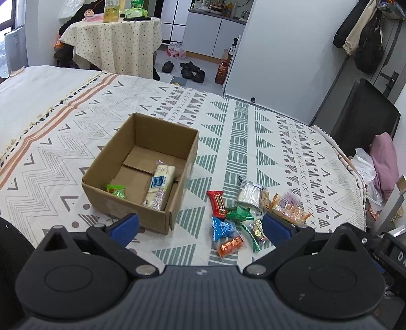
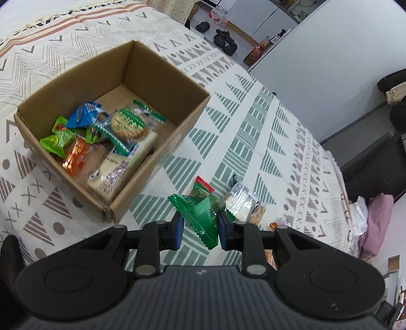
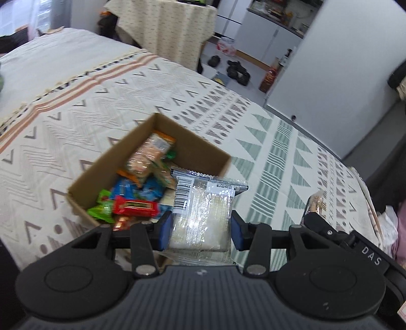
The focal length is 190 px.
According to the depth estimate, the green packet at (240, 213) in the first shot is 33 cm from the camera.
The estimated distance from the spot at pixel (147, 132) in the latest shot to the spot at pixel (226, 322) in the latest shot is 30 cm.
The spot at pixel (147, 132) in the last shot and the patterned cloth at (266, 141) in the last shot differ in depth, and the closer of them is the spot at pixel (147, 132) in the last shot.
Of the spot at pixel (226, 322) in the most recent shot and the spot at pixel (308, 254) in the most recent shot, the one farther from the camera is the spot at pixel (308, 254) in the most recent shot.
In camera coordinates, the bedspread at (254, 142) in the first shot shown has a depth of 56 cm.
